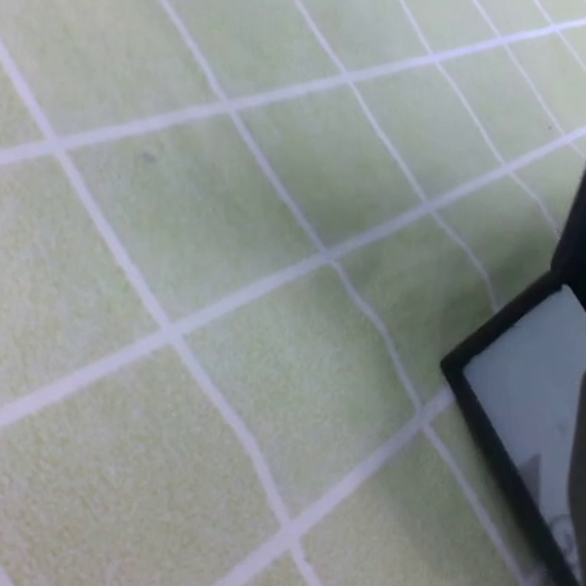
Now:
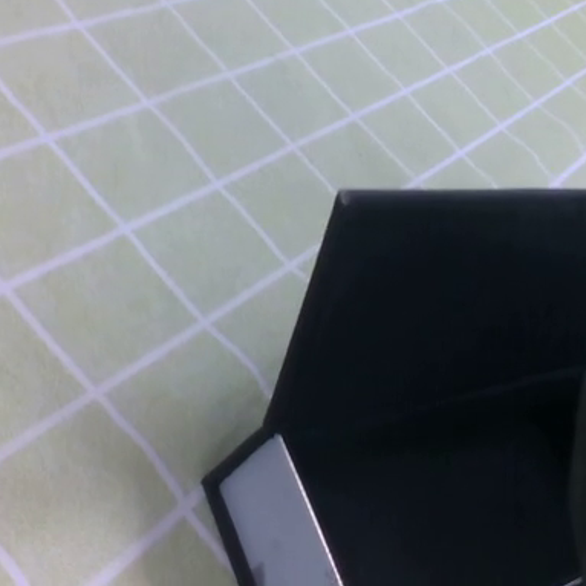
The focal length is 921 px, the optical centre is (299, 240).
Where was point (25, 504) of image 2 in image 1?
[259, 370]
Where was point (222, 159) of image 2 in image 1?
[430, 36]
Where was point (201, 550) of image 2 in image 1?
[441, 472]
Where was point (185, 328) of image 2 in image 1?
[412, 207]
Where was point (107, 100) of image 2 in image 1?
out of view
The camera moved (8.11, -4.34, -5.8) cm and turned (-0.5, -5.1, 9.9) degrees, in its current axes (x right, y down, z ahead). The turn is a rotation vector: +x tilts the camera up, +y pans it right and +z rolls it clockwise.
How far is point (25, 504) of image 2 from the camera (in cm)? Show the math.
Match in image 1: (259, 370)
Lens distortion: small
With the camera's turn undone = (259, 370) rotated by (0.5, 5.1, -9.9) degrees = (363, 360)
Shift in x = 363 − 25 = 338 px
Pixels from centre = 363 − 299 = 64 px
Depth = (focal length × move right − pixels from centre × move ahead) ÷ shift = (921 × 8.11 − 64 × (-5.8)) ÷ 338 = (7469.31 − (-371.2)) ÷ 338 = 7840.51 ÷ 338 = 23.2 cm
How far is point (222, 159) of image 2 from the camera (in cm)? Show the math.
Match in image 1: (430, 36)
Lens distortion: small
With the camera's turn undone = (430, 36) rotated by (0.5, 5.1, -9.9) degrees = (476, -3)
Shift in x = 476 − 222 = 254 px
Pixels from centre = 476 − 299 = 177 px
Depth = (focal length × move right − pixels from centre × move ahead) ÷ shift = (921 × 8.11 − 177 × (-5.8)) ÷ 254 = (7469.31 − (-1026.6)) ÷ 254 = 8495.91 ÷ 254 = 33.4 cm
